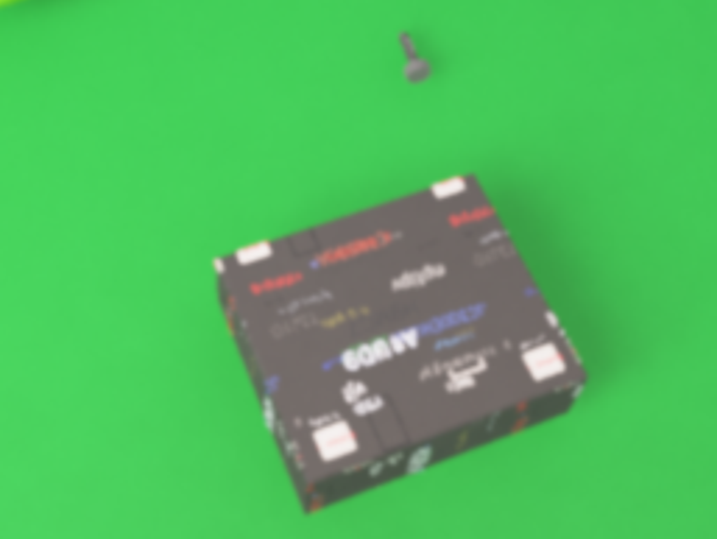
distance camera the box @ (394, 339)
Use meters. Just the number. Answer: 0.365
Compute the depth of point (191, 233) in camera coordinates. Use meters. Just the number. Answer: 0.410
So how far is point (472, 451) from the box @ (394, 339) in meters? Just the number. Answer: 0.046
How far is point (472, 451) from me, looking through this camera in meters? Just the number. Answer: 0.382
What's the camera's distance to point (414, 68) in meters? Just the number. Answer: 0.439
From where this photo was taken, how far away is point (366, 308) in meters? Just the number. Answer: 0.369
